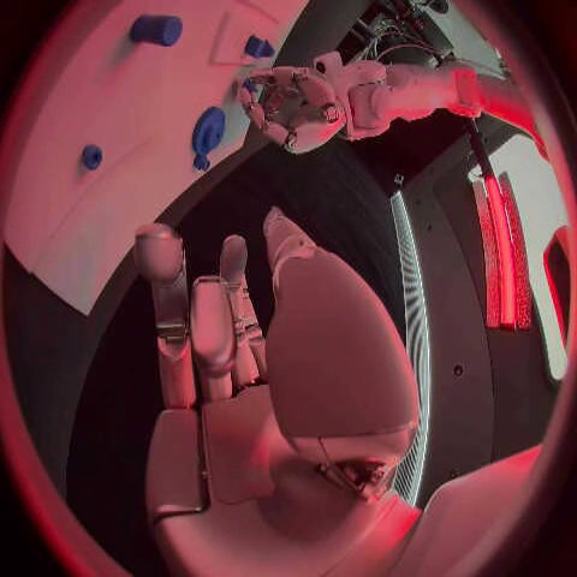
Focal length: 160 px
What's the z-distance of the point at (216,129) from the camera, in centimetres? Number only.

17.7

What is the depth value of the point at (235,116), in centimetres? Number only.

21.6

The point at (188,164) and the point at (210,182): how much farther off is the second one, in centimetres? Number only.

12.6

How far is the point at (161,166) from where the picture was taken, in centimetres? Number only.

14.2

Which is at less depth: the point at (165,149) or the point at (228,125)?

point at (165,149)

